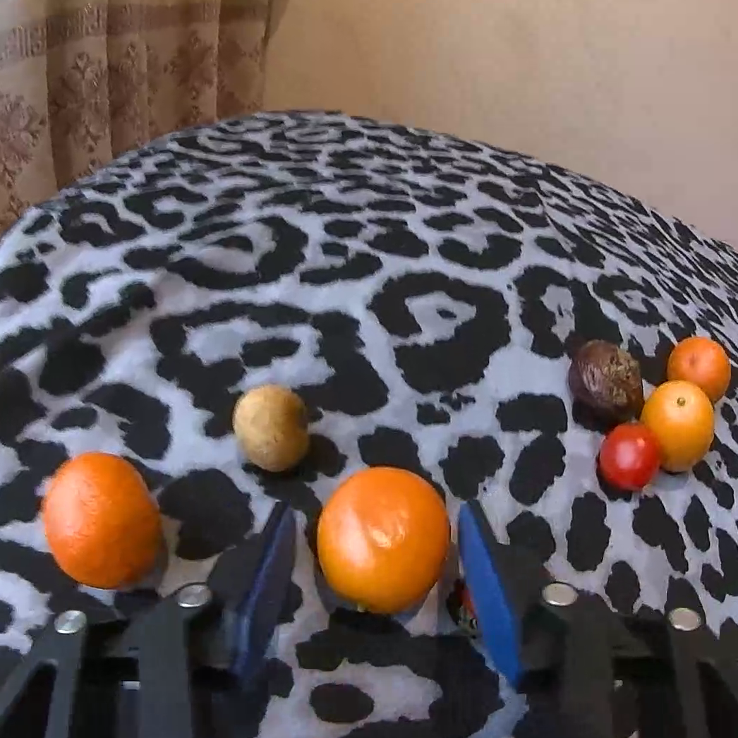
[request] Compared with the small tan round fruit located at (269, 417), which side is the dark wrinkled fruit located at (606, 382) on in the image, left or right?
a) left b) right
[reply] b) right
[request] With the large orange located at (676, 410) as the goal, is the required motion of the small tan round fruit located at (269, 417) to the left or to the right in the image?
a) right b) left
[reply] a) right
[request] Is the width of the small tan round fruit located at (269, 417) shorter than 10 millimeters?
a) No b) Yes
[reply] a) No
